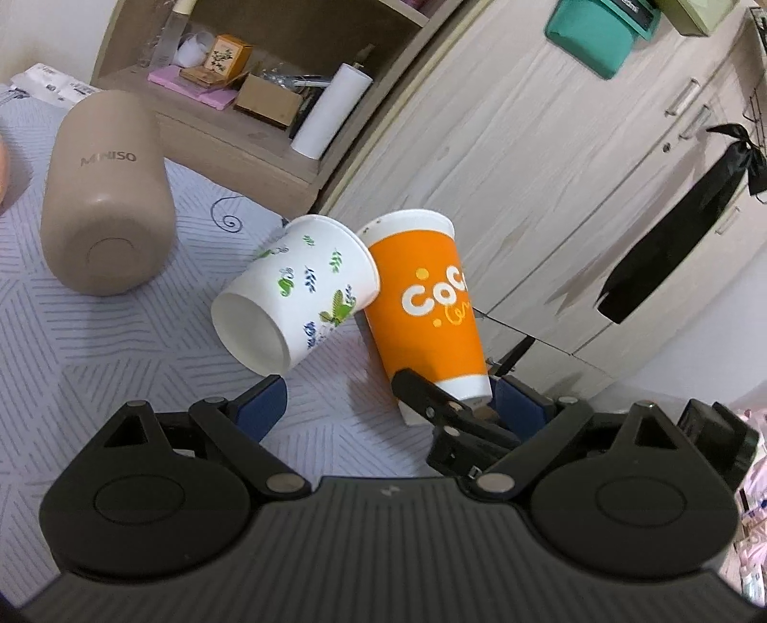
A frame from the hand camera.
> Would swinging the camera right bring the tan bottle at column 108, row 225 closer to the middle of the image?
no
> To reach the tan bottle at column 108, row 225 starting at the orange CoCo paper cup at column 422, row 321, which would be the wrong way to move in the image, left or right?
right
